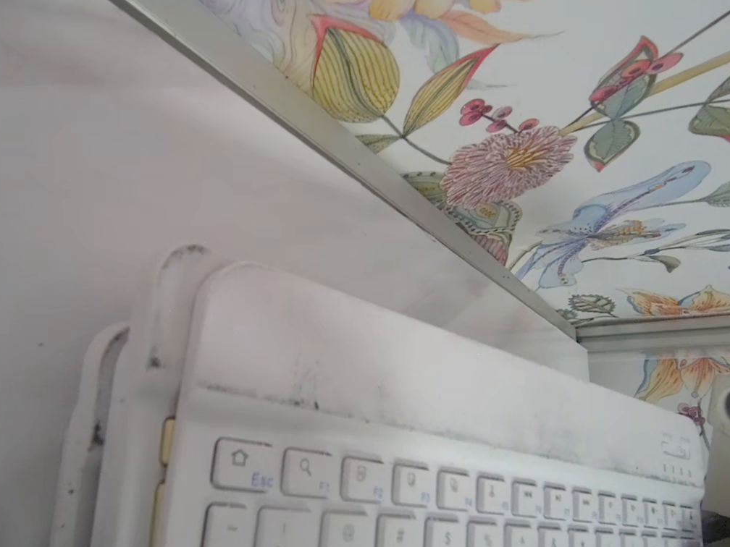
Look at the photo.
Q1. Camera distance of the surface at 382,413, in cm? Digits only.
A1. 13.5

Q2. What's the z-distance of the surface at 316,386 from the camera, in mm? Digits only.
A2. 120

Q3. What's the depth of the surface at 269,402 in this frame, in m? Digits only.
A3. 0.108

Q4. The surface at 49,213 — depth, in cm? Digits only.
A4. 11.1

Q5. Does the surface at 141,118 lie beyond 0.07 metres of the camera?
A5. yes

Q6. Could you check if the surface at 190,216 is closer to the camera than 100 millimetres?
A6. no

